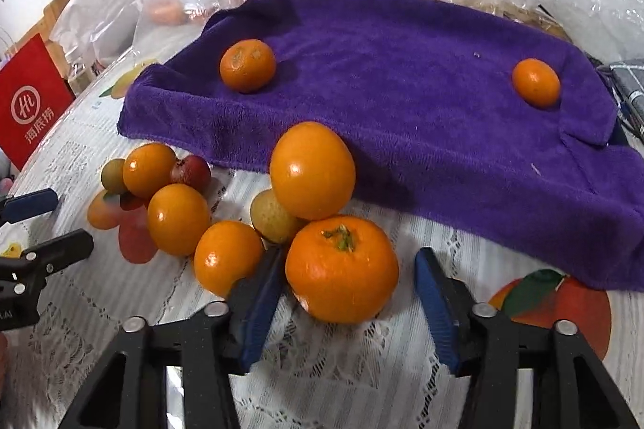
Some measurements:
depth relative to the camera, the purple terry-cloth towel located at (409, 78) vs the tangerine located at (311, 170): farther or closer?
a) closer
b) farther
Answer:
b
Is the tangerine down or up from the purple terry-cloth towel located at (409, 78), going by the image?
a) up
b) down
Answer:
b
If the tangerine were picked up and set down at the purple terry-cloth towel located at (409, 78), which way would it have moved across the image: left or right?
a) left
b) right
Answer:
b
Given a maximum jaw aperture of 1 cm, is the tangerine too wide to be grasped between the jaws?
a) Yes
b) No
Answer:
a
